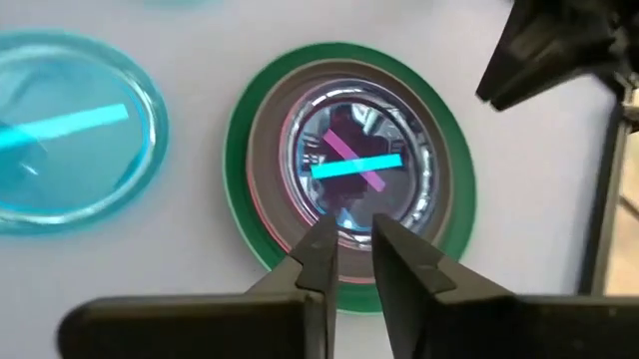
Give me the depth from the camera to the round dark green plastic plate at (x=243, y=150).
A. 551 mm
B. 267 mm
B

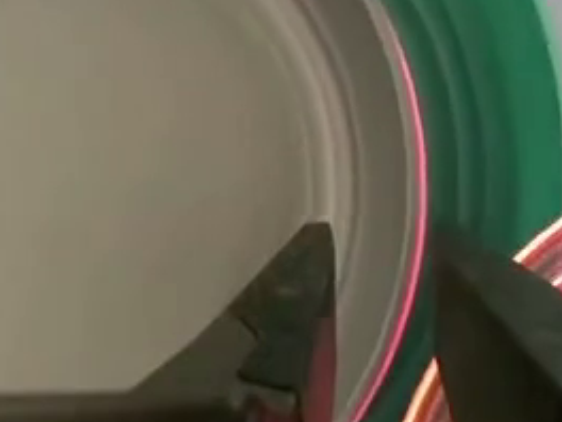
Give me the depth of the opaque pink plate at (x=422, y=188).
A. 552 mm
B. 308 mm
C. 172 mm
C

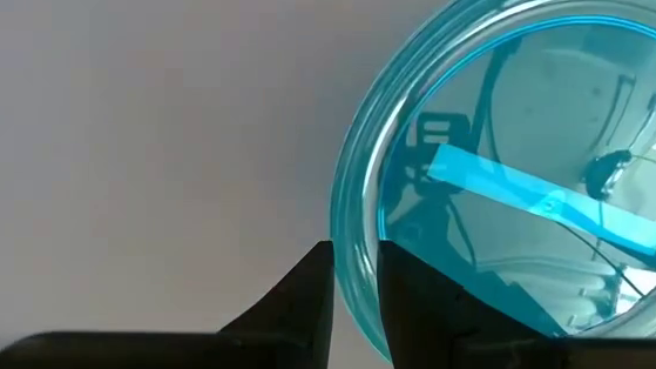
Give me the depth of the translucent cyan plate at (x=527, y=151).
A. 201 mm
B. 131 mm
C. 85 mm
B

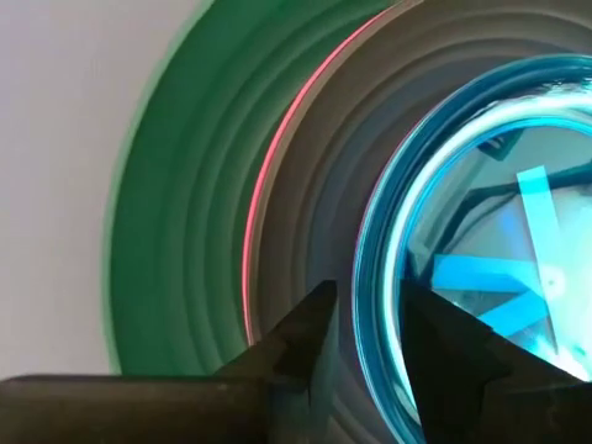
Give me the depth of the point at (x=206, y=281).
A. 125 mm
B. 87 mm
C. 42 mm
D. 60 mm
A

